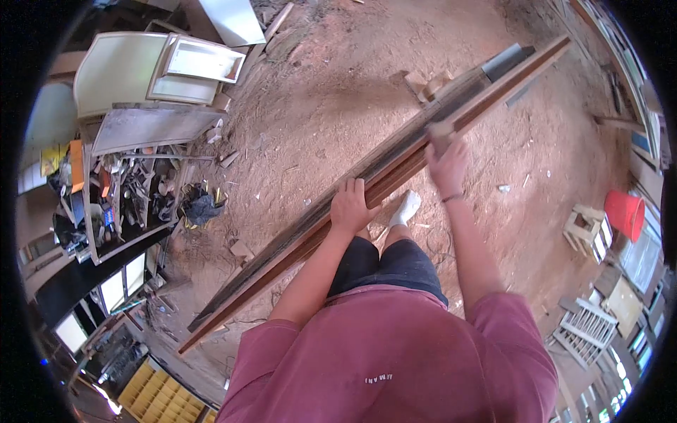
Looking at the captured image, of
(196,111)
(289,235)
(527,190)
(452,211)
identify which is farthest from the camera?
(527,190)

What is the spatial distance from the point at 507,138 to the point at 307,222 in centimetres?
141.6

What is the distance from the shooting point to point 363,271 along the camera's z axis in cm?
61.7

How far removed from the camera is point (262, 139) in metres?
1.27

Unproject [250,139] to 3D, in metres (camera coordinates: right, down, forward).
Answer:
(-0.641, -0.520, 1.263)

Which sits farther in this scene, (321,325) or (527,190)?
(527,190)

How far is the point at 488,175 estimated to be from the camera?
4.012 feet

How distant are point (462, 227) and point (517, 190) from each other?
1270mm

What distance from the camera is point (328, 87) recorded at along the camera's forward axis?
1.15m

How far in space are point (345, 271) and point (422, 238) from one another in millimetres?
925

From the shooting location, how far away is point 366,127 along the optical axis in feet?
3.94

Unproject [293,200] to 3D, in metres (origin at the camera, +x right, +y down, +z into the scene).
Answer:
(-0.353, -0.112, 1.387)

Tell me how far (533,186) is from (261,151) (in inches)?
77.77

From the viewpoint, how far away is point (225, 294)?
0.76 meters

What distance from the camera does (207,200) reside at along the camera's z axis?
1.38 meters

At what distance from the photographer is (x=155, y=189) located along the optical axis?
3.875 feet

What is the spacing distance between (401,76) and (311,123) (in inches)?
24.65

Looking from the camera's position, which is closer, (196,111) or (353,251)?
(353,251)

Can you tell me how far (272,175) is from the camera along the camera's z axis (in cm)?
135.3

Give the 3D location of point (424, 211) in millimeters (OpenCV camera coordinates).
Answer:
(493, -41, 1327)

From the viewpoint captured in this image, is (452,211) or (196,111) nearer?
(452,211)

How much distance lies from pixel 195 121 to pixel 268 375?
4.200ft

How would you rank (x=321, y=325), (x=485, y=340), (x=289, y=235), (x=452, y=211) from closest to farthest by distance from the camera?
(x=485, y=340)
(x=321, y=325)
(x=452, y=211)
(x=289, y=235)
